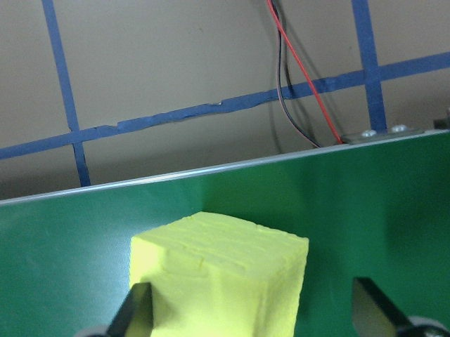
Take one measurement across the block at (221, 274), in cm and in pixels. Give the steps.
Actual size ≈ 7.9 cm
Edge pixels: (130, 274), (303, 274)
Apparent size = 303 - 130 = 173 px
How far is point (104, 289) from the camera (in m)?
0.208
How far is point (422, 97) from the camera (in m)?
0.215
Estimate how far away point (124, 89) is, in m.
0.263
